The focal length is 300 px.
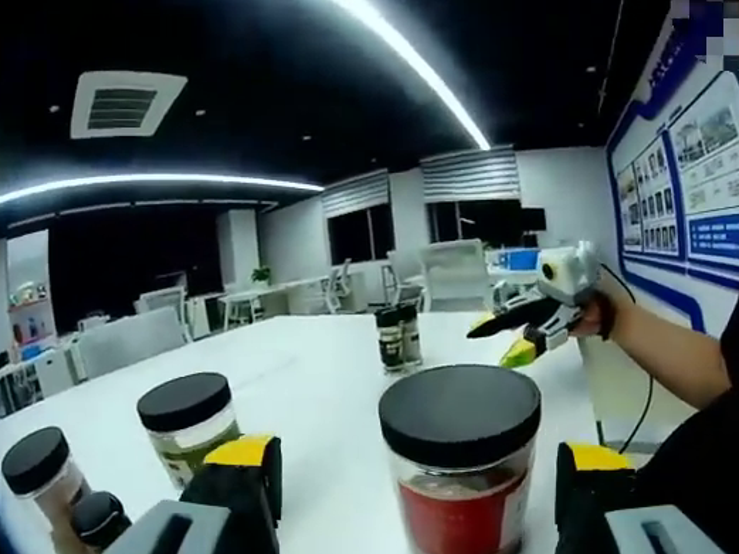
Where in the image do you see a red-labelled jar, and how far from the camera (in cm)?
(460, 464), 10.0 cm

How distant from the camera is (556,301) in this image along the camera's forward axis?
34.6cm

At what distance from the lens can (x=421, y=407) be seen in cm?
13.2

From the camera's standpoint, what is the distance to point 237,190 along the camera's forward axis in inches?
196.82

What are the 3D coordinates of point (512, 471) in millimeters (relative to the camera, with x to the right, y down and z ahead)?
(62, 87, 102)

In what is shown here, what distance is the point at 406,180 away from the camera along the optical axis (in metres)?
4.86

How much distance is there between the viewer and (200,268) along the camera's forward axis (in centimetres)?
517.7

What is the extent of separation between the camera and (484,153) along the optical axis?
4128 mm

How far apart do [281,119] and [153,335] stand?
8.916ft

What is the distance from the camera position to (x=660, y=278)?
1.71 metres

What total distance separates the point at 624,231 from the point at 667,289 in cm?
144.9

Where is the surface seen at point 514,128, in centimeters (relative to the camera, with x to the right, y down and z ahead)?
(191.2, -214.9, 346.4)

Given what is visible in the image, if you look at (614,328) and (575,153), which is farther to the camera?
(575,153)

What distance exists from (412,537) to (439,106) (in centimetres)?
368.8

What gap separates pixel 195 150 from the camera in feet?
9.39

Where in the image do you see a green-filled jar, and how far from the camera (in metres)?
(189, 428), 0.156 metres

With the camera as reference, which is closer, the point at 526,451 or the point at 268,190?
the point at 526,451

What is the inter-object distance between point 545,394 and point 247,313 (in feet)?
14.30

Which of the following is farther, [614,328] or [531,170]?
[531,170]
